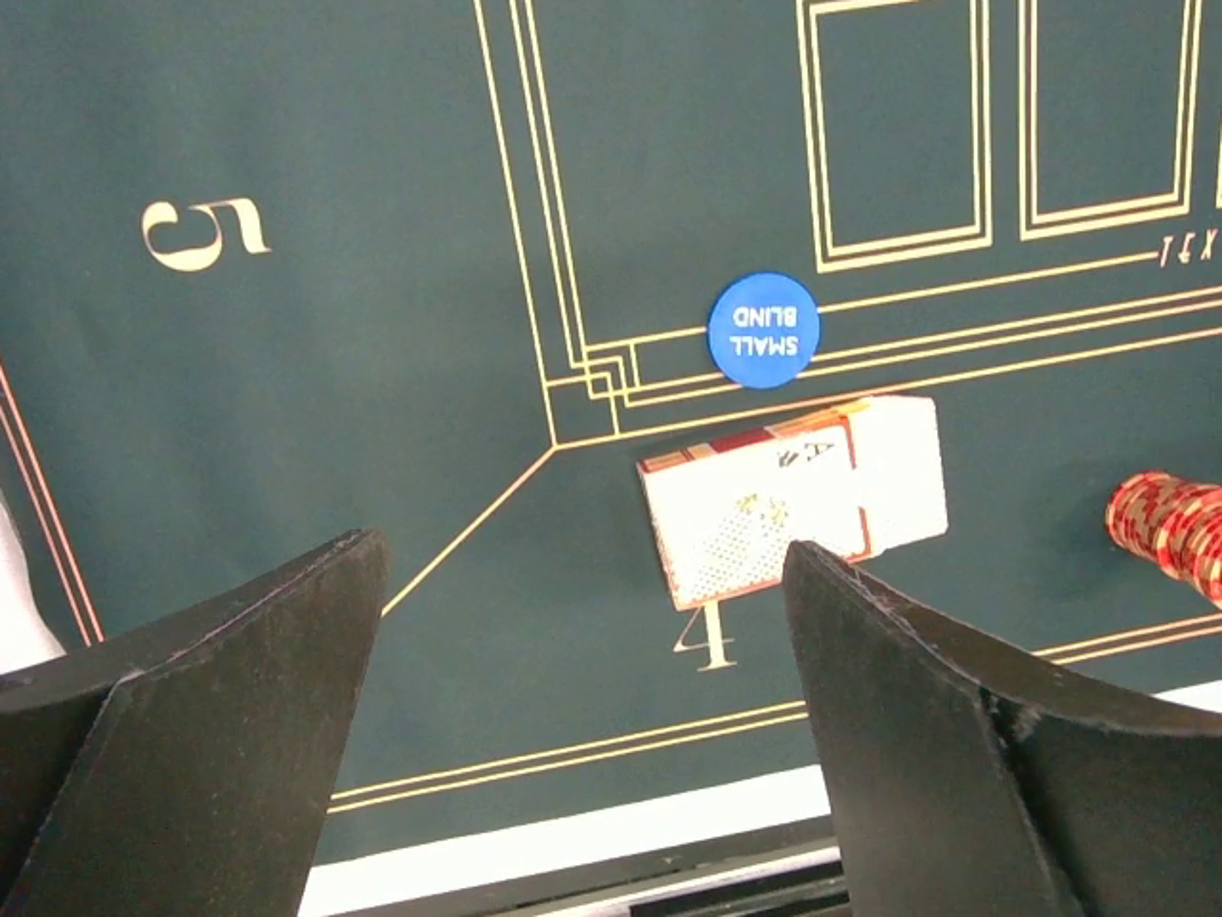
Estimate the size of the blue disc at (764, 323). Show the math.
Real size ≈ 4.8 cm
Opposite edges: (764, 274), (764, 388)
Apparent size = 388 - 274 = 114 px
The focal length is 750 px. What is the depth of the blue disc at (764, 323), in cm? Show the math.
Depth = focal length · real size / apparent size = 750 · 4.8 / 114 = 31.6 cm
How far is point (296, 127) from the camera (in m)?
0.283
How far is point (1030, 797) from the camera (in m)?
0.062
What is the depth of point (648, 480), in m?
0.314
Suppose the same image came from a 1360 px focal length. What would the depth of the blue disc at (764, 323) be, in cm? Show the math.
Depth = focal length · real size / apparent size = 1360 · 4.8 / 114 = 57.3 cm
